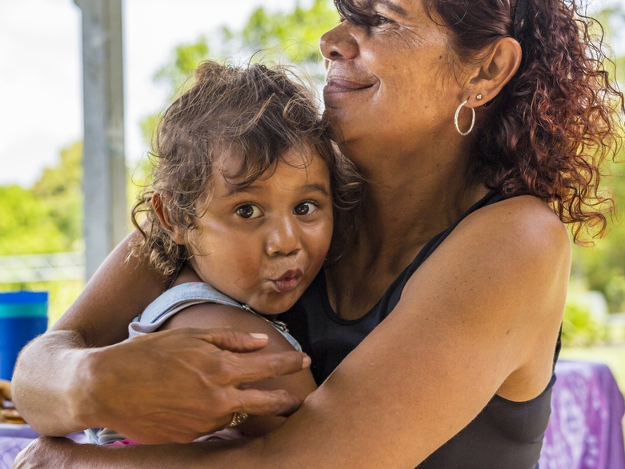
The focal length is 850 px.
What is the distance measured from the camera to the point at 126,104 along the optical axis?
3.64 metres

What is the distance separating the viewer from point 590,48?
1.46 m

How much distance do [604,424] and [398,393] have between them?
2130 millimetres

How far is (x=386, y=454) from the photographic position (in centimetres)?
101

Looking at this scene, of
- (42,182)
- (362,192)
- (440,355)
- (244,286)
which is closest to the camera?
(440,355)

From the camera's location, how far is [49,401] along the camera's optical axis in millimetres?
1103

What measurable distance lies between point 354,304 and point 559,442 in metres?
1.43

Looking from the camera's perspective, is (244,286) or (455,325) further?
(244,286)

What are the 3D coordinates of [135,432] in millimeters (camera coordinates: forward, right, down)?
(980, -201, 225)

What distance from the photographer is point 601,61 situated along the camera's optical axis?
1467 mm

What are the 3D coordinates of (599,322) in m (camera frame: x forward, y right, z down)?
(12.47, 4.21, 1.28)

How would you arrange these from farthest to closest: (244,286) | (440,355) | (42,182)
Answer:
(42,182)
(244,286)
(440,355)

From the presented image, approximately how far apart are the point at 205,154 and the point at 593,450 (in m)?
2.08

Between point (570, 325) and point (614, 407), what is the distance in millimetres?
8910

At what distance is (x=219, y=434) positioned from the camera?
113 centimetres

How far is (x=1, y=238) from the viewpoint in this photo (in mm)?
30561

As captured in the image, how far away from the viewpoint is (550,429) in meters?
2.46

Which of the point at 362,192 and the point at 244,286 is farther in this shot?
the point at 362,192

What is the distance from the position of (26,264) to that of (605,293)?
19.8 m

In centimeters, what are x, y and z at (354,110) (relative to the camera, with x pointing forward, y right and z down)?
(139, 7, -21)

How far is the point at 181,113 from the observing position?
4.60 ft

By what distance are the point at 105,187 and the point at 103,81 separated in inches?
17.7
